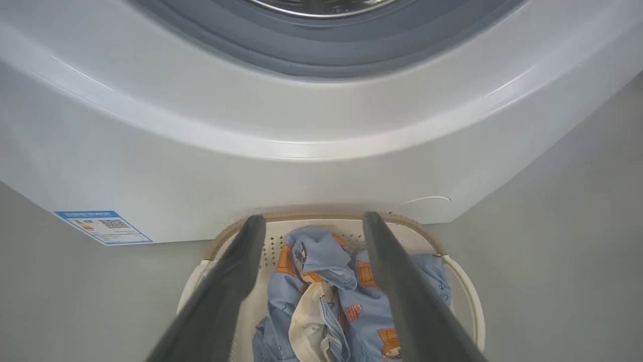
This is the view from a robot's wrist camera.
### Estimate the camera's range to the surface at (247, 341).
31.7 cm

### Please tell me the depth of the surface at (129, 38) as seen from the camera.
14.2 cm

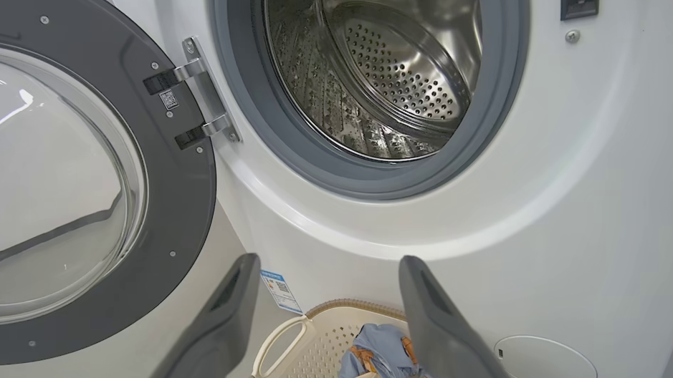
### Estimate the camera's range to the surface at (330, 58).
68.8 cm

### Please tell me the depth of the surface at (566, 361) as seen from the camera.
38.1 cm

